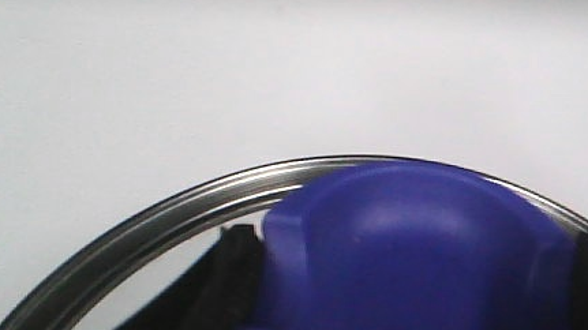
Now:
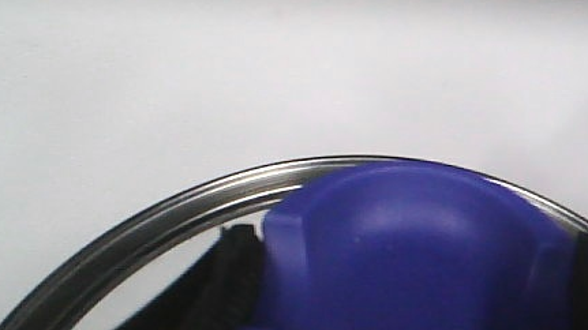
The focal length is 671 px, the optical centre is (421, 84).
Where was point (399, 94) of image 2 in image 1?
[401, 91]
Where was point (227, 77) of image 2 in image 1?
[230, 73]
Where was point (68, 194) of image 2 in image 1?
[72, 190]
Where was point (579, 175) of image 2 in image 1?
[580, 171]
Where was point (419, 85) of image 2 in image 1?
[421, 81]
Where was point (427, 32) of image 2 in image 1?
[430, 28]
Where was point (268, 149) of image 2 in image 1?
[270, 145]
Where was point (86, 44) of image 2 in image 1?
[90, 40]
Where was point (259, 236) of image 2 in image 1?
on the gripper
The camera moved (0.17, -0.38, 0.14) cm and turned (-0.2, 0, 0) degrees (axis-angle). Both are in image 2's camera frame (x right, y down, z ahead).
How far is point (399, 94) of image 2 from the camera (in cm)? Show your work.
In image 1: (401, 91)
Lens distortion: small
Without the rotation = (401, 91) rotated by (0.2, 0, 0) degrees = (401, 89)
Parallax in y = 89 - 94 = -5 px, too small to triangulate
Estimated depth ≈ 40.6 cm
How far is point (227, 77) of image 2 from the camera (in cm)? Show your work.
In image 1: (230, 73)
Lens distortion: small
Without the rotation = (230, 73) rotated by (0.2, 0, 0) degrees = (230, 71)
Parallax in y = 71 - 77 = -6 px, too small to triangulate
Estimated depth ≈ 38.1 cm
